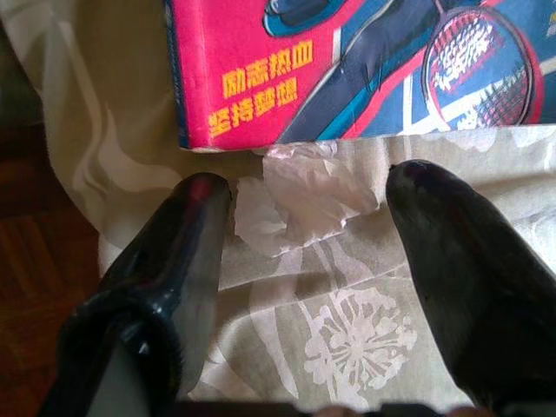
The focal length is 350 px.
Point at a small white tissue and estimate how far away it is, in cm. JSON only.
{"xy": [294, 168], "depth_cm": 10.4}
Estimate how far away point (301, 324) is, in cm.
13.7
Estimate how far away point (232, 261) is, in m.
0.118
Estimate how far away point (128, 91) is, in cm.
10.1
